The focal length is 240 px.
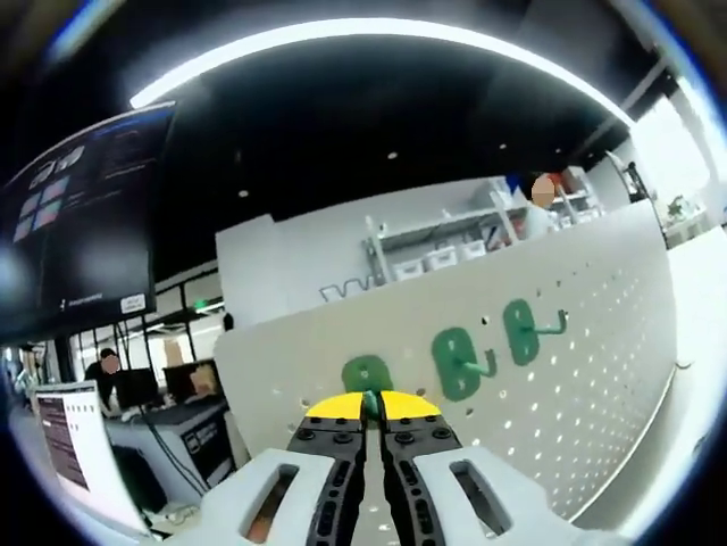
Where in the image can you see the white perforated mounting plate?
[591, 341]

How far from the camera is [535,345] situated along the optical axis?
132 millimetres

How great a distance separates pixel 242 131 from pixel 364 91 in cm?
105.5

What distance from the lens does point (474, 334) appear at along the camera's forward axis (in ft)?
0.430

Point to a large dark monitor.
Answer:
(85, 216)

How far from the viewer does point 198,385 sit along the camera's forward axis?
6.207ft

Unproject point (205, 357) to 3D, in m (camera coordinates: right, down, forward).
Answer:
(-2.336, 1.132, 2.775)

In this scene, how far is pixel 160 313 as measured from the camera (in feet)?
9.351

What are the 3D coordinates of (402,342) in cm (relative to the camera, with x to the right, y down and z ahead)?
(1.9, 3.5, 12.9)

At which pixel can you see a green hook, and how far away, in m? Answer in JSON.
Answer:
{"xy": [367, 379], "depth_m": 0.124}

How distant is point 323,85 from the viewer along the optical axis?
1404 millimetres

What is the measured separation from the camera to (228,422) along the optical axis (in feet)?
5.288

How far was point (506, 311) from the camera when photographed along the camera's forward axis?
0.443ft

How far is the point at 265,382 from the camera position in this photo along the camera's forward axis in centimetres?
12.0

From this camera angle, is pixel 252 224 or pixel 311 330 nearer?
pixel 311 330

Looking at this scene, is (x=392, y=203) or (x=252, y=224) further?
(x=392, y=203)

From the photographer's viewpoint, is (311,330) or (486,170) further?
(486,170)

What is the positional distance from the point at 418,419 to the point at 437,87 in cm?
245.0

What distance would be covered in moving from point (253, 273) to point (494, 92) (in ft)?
10.876

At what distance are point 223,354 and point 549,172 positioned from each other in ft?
17.121
